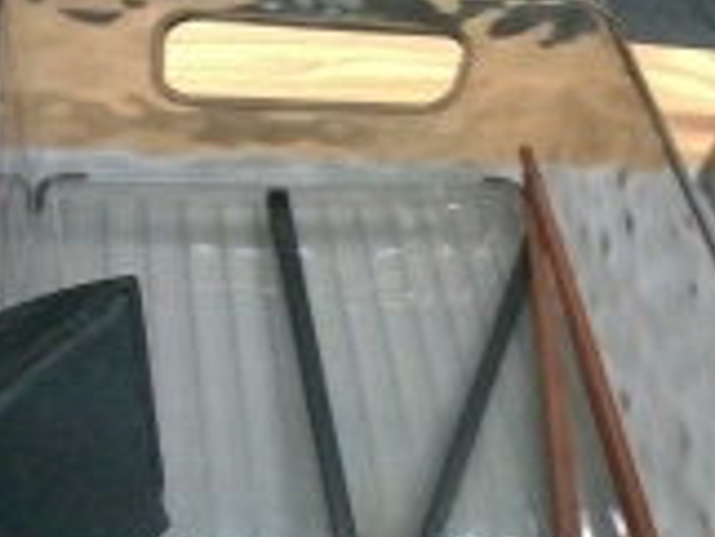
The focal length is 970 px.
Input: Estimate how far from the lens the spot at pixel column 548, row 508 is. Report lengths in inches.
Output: 9.8 in
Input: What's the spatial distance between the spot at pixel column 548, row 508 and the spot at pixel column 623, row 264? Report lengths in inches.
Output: 2.7 in
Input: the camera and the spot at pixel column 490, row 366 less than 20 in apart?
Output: yes
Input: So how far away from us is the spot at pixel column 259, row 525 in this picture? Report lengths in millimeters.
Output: 237 mm
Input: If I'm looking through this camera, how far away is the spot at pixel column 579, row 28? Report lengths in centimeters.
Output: 27.0 cm
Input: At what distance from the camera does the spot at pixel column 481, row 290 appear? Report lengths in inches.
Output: 11.5 in
